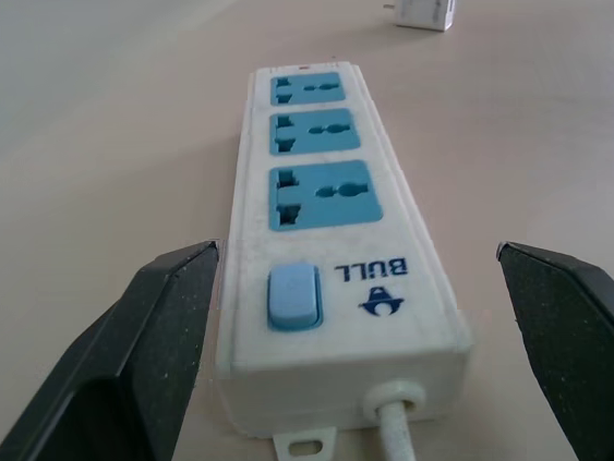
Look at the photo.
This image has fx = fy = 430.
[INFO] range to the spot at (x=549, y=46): 12 inches
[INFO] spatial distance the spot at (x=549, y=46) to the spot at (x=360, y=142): 9 inches
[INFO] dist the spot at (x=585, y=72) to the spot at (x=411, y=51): 5 inches
